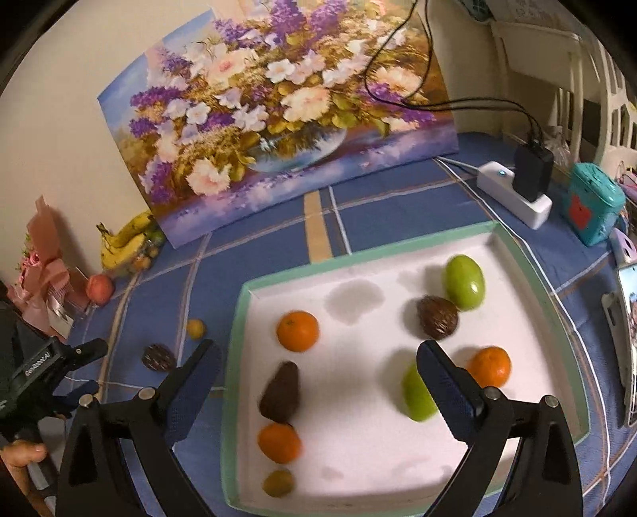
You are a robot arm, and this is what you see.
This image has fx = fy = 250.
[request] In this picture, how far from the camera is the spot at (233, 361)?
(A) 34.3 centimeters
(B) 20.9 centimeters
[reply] (B)
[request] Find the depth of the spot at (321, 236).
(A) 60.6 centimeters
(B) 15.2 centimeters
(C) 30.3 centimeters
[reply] (C)
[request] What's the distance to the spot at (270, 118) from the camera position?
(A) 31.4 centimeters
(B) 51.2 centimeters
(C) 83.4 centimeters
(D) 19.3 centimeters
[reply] (A)
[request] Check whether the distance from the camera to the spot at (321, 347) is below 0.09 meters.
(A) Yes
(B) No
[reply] (B)
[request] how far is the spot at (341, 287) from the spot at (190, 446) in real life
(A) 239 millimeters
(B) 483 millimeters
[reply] (A)
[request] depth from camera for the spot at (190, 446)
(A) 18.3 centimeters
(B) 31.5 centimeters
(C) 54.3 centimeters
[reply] (A)
